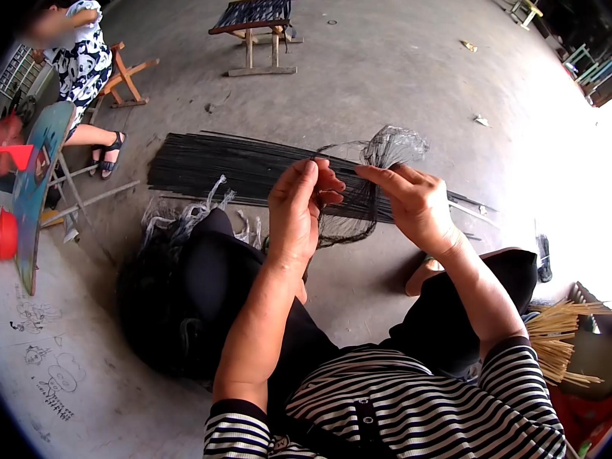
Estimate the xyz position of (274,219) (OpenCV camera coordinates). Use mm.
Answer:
(-36, -11, 272)

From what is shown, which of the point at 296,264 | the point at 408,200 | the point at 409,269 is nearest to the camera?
the point at 408,200

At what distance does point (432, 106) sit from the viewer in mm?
790

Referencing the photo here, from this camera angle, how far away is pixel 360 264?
0.72 metres

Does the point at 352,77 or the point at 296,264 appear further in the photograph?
the point at 352,77

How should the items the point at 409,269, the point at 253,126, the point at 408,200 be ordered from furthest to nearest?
the point at 253,126 > the point at 409,269 > the point at 408,200

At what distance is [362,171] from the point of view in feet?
0.82

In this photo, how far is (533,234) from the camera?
0.70 m

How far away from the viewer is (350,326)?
27.55 inches

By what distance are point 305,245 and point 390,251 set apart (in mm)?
571

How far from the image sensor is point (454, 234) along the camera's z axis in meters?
0.24

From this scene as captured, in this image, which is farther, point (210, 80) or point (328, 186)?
point (210, 80)

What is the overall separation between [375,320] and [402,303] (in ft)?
0.35

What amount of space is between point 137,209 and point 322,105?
849 millimetres

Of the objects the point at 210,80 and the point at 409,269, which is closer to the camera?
the point at 409,269

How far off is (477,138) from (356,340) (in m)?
0.95

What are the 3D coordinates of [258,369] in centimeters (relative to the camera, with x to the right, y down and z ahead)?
(-6.7, 19.1, 27.7)

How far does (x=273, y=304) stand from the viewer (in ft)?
0.91

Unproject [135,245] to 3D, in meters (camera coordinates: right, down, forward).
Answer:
(-0.697, 0.064, 0.778)

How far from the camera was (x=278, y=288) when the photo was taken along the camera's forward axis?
27.4 cm

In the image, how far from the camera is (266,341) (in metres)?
0.28

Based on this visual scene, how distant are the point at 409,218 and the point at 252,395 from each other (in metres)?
0.30

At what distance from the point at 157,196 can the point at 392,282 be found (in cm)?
90.5
